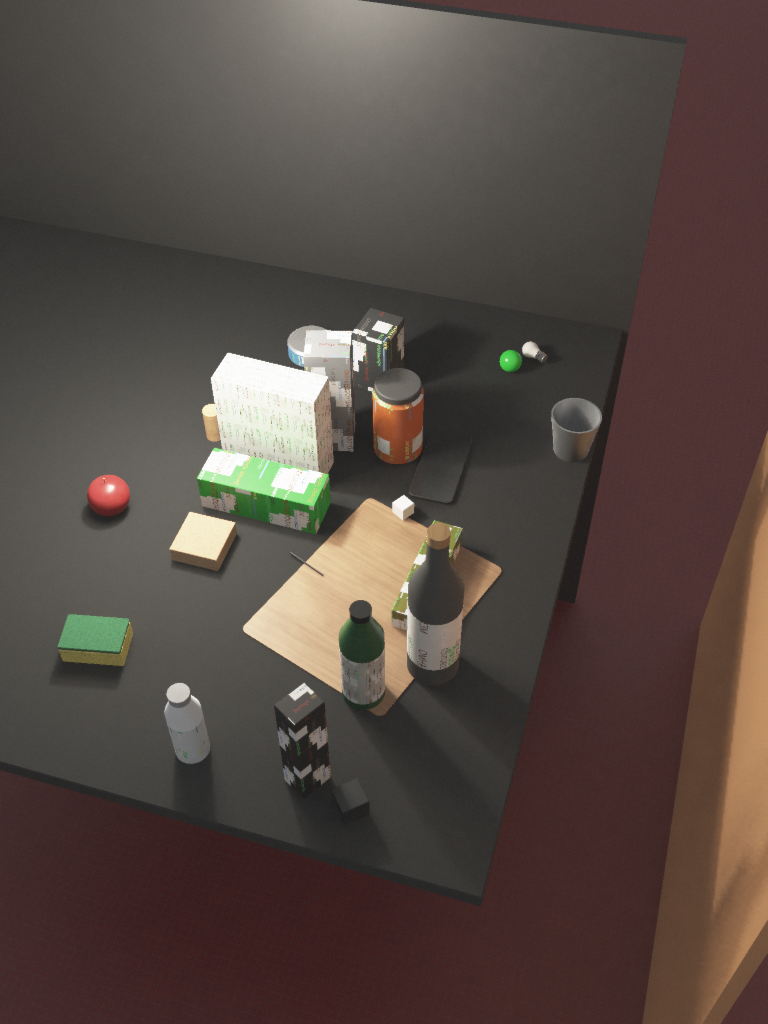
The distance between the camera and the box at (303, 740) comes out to 4.8 ft.
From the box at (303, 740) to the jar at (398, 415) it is 2.0 ft.
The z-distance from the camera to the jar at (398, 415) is 6.1 ft.
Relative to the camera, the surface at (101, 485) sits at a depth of 6.1 ft.
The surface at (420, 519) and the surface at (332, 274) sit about 2.1 ft from each other.
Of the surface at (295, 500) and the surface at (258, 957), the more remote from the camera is the surface at (258, 957).
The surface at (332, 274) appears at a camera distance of 7.5 ft.
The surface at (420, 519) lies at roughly 6.2 ft from the camera.
